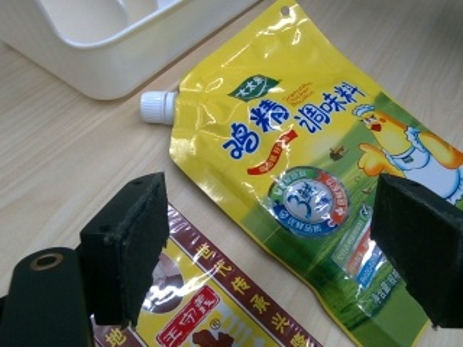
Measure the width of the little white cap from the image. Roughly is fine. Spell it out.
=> Two centimetres.
